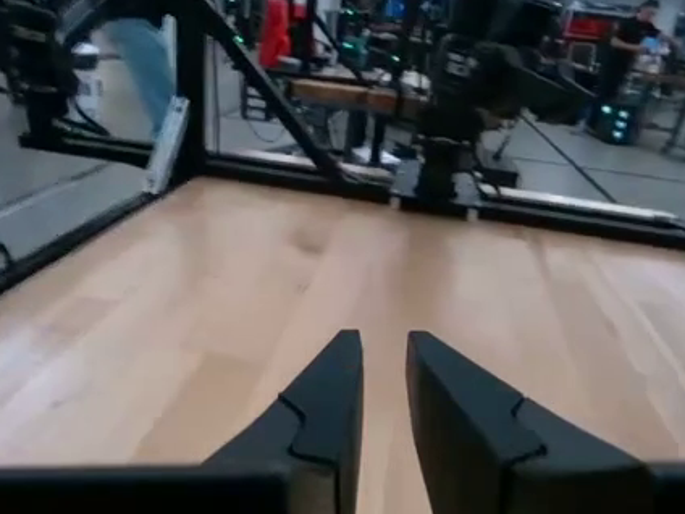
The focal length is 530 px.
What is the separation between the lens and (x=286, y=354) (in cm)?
39.5

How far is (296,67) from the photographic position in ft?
6.932

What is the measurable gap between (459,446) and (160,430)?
277mm

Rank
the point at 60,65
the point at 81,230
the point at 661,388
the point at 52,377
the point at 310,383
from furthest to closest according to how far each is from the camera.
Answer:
the point at 60,65 > the point at 81,230 > the point at 661,388 > the point at 52,377 > the point at 310,383

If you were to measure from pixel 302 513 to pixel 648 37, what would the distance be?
20.416 ft

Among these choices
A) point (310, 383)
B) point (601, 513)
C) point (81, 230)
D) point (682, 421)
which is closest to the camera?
point (601, 513)

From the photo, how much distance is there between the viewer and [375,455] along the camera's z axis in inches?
12.27

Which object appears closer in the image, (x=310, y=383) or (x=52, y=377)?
(x=310, y=383)

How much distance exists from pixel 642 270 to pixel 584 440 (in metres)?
0.653

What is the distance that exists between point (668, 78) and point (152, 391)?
6133 millimetres

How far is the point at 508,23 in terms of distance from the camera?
0.521 m

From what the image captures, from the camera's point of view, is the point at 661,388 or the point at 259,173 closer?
the point at 661,388

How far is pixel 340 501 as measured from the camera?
0.189ft

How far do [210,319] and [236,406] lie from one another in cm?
11.0

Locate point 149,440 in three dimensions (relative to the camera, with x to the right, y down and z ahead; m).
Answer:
(-0.113, 0.107, 0.302)

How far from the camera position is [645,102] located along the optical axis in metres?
5.335

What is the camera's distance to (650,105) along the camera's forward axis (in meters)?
5.323

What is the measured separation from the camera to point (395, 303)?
0.485 meters

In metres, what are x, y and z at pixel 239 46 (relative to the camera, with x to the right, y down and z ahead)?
(-0.139, -0.285, 0.708)

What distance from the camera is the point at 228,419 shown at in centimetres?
32.5

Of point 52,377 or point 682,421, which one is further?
point 682,421

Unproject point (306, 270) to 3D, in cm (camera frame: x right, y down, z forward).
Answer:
(-3.7, 1.4, 53.0)

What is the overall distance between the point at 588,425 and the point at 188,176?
614mm
